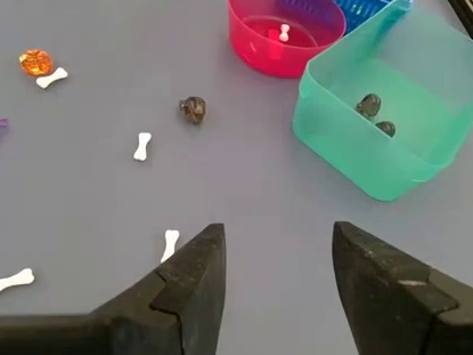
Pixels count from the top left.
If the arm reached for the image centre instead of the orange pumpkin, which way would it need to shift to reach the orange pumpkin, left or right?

Left

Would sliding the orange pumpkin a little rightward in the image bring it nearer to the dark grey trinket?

Yes

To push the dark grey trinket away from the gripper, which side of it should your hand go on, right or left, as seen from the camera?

Right

